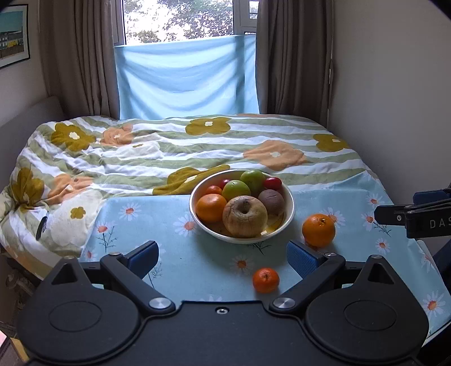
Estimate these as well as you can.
Can you measure the white bowl near (290, 216) to the cloth near (175, 253)? Use a full sentence.

Between the white bowl and the cloth, the distance is 208 millimetres.

Is the breadth of the wrinkled yellow apple smaller than 29 millimetres? (Y/N)

N

I'm wondering how far the small mandarin near (265, 280) is from the flowered quilt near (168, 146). Reply in plain English.

Straight-line distance, the flowered quilt to the small mandarin: 904 millimetres.

If I'm looking through this camera, how far away is the large orange? Use a full sentence.

The distance between the camera and the large orange comes out to 317 millimetres.

